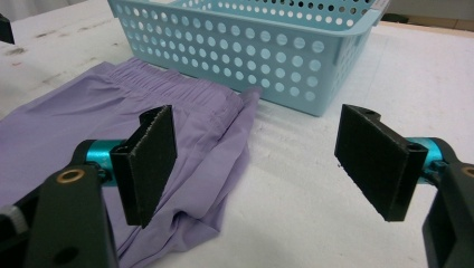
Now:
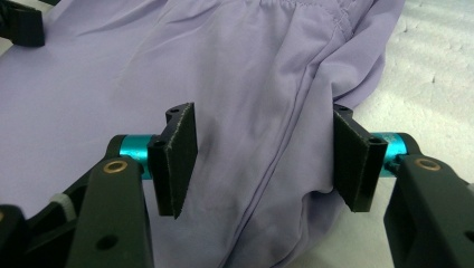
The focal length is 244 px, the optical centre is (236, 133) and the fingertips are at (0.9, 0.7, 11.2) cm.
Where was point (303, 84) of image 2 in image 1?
[191, 154]
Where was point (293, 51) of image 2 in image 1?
[185, 135]
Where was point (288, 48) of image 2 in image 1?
[182, 133]
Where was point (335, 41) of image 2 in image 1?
[212, 131]
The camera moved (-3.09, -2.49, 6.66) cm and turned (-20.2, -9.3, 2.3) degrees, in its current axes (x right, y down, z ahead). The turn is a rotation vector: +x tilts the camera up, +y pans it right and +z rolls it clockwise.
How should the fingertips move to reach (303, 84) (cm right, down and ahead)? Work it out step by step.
Same point in image 1: (191, 154)
Lens distortion: small
Corrected for the turn = (191, 154) rotated by (20.2, 9.3, -2.3) degrees = (230, 68)
Disparity in x = 230 - 303 = -73 px
Pixels from centre = 230 - 236 = -6 px
Depth = (focal length * move right - pixels from centre * move ahead) / disparity = (244 * (-3.09) - (-6) * 6.66) / (-73) = (-753.96 - (-39.96)) / (-73) = -714 / (-73) = 9.8 cm
Right of the camera = (x - centre x) * depth / focal length = (303 - 236) * 9.8 / 244 = 2.7 cm
Down from the camera = (y - centre y) * depth / focal length = (84 - 133) * 9.8 / 244 = -2.0 cm
From the fingertips = (right, down, depth) - fingertips = (2.7, -2.0, 9.8) - (0.9, 0.7, 11.2) = (1.8, -2.7, -1.4) cm
Between the fingers? no
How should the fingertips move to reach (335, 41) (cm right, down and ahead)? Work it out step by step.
Same point in image 1: (212, 131)
Lens distortion: small
Corrected for the turn = (212, 131) rotated by (20.2, 9.3, -2.3) degrees = (250, 41)
Disparity in x = 250 - 335 = -85 px
Pixels from centre = 250 - 236 = 14 px
Depth = (focal length * move right - pixels from centre * move ahead) / disparity = (244 * (-3.09) - 14 * 6.66) / (-85) = (-753.96 - 93.24) / (-85) = -847.2 / (-85) = 10.0 cm
Right of the camera = (x - centre x) * depth / focal length = (335 - 236) * 10.0 / 244 = 4.1 cm
Down from the camera = (y - centre y) * depth / focal length = (41 - 133) * 10.0 / 244 = -3.8 cm
From the fingertips = (right, down, depth) - fingertips = (4.1, -3.8, 10.0) - (0.9, 0.7, 11.2) = (3.2, -4.5, -1.2) cm
Between the fingers? no
